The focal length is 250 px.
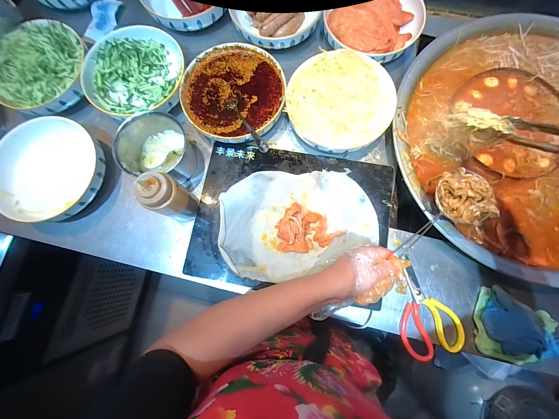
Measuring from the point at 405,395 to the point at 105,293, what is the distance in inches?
54.50

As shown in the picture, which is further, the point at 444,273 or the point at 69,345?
the point at 69,345

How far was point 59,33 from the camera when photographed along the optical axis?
1.926 feet

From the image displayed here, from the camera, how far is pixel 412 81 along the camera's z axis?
55.1cm

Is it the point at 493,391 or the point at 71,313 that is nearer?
the point at 493,391

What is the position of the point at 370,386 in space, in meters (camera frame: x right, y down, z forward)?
(0.137, 0.269, 0.380)

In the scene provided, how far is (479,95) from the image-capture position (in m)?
0.555

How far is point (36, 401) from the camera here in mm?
734

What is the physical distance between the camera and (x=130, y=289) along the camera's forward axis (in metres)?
1.028

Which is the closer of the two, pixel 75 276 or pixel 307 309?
pixel 307 309

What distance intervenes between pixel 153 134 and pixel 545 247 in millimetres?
845

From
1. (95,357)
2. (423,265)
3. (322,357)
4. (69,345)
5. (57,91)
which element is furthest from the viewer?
(95,357)

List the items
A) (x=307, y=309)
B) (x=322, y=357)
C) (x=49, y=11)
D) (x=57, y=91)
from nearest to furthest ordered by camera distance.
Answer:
(x=307, y=309) < (x=322, y=357) < (x=57, y=91) < (x=49, y=11)

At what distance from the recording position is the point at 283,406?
208 millimetres

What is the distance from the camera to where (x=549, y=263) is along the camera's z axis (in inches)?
18.86

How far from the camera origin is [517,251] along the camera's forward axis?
19.12 inches

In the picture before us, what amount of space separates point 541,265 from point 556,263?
28 mm

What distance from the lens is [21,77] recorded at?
22.44 inches

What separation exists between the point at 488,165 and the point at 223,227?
55.9 centimetres

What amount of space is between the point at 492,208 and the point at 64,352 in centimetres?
119.7

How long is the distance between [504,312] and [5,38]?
119.3cm

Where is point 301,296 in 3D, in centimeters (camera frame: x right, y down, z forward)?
(2.9, 11.4, 32.8)

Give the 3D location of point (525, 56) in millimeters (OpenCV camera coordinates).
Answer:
(557, -347, 568)
